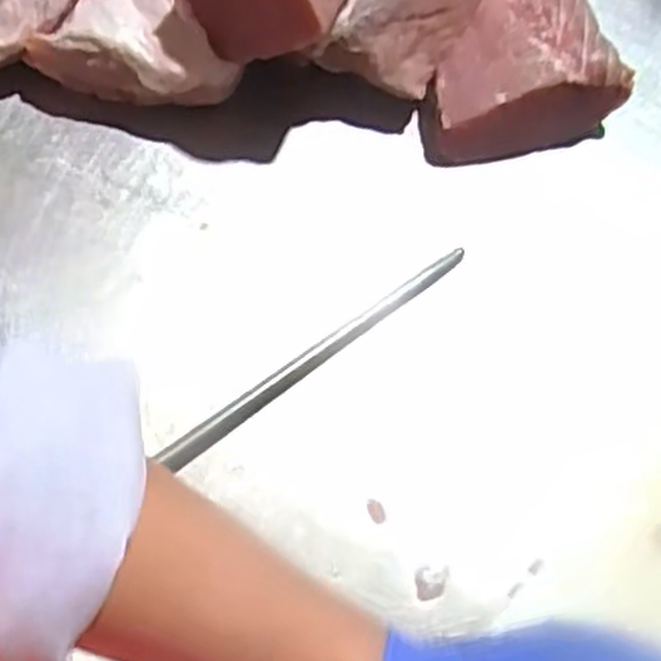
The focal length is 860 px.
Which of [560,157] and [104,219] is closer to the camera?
[104,219]

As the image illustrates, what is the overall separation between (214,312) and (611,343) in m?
0.295

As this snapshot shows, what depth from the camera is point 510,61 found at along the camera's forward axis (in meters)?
0.700

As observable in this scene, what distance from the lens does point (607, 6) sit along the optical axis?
81.4 centimetres

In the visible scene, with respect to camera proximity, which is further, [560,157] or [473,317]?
[560,157]

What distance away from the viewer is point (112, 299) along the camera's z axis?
0.636 meters

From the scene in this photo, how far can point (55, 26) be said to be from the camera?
2.119 feet

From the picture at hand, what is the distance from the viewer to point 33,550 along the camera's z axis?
273mm

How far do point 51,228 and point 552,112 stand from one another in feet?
1.305

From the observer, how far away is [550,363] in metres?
0.661

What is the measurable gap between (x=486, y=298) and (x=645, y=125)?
0.221 metres

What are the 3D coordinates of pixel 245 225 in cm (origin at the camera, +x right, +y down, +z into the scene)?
(-6.6, -8.0, 67.0)

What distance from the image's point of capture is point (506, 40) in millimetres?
708

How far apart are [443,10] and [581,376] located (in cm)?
29.8

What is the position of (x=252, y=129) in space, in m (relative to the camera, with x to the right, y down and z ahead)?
(-0.063, -0.159, 0.694)

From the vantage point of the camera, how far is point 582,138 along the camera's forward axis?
74.7cm

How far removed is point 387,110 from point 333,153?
60 millimetres

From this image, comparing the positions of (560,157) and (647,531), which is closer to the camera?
(647,531)

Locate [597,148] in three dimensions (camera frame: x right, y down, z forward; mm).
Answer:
(214, -147, 748)

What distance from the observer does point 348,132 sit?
71.3 centimetres

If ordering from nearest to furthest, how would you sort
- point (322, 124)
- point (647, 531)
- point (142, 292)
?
point (647, 531), point (142, 292), point (322, 124)

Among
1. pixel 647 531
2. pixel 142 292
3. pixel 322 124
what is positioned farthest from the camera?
pixel 322 124

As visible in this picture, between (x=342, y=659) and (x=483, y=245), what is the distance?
43.5cm
